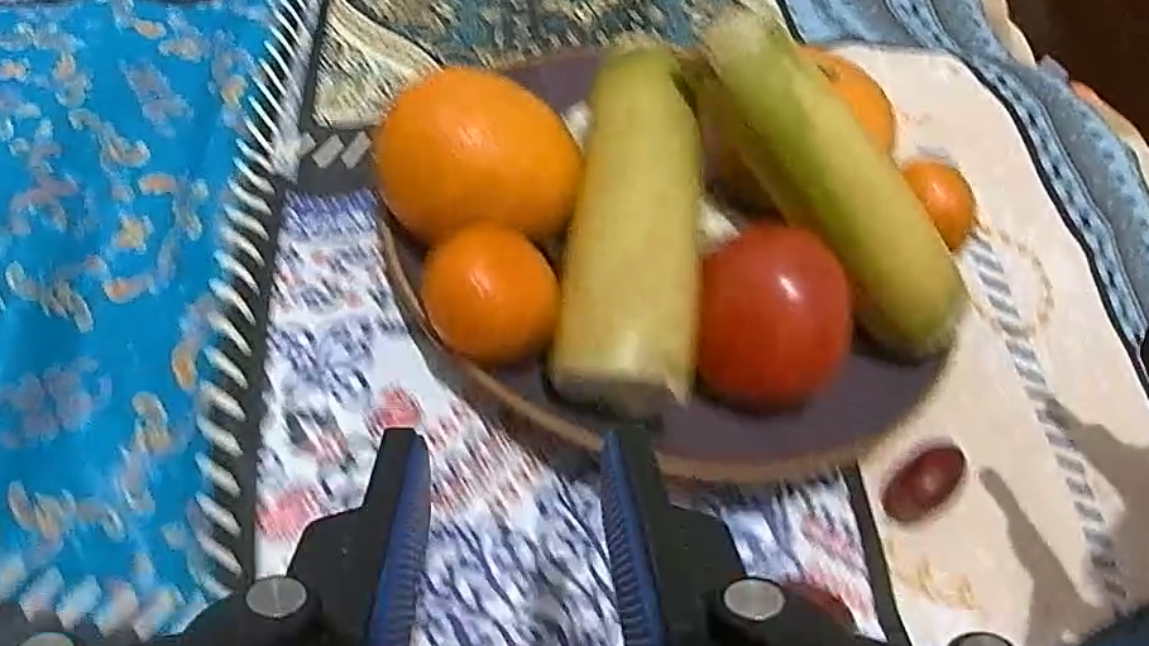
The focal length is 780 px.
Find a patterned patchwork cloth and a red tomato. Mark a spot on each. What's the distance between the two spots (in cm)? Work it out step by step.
Patterned patchwork cloth: at (10, 314), depth ≈ 18.3 cm
Red tomato: at (775, 291), depth ≈ 18.9 cm
Offset across the image ≈ 20.7 cm
Depth offset = 18.9 − 18.3 = 0.6 cm
Total distance = √(offset across the image² + depth offset²) = √(20.7² + 0.6²) = 20.7 cm
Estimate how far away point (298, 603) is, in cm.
7.5
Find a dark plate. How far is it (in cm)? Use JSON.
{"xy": [705, 440], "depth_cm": 19.3}
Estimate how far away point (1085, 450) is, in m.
0.227
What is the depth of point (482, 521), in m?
0.188
